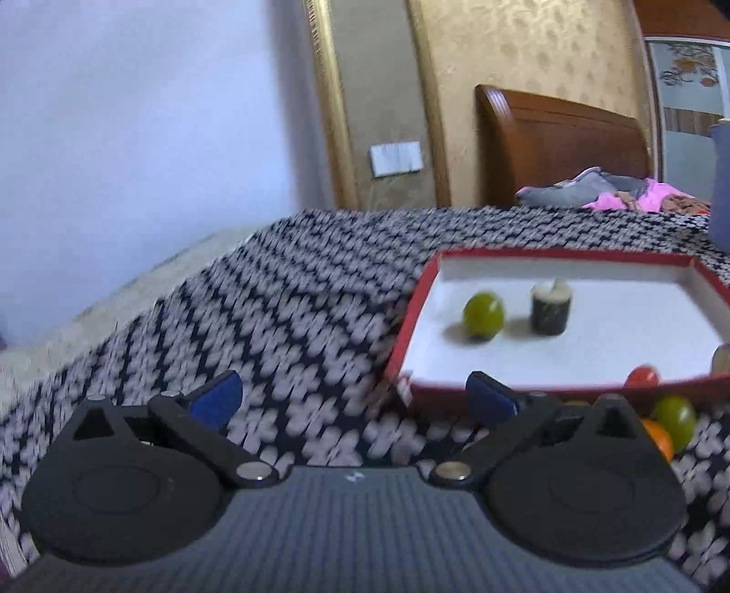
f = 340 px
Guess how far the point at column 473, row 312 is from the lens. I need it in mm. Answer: 247
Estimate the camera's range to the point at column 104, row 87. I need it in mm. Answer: 572
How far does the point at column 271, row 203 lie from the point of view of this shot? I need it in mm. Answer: 949
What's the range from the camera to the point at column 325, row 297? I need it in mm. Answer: 360
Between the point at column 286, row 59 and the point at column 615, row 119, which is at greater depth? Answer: point at column 615, row 119
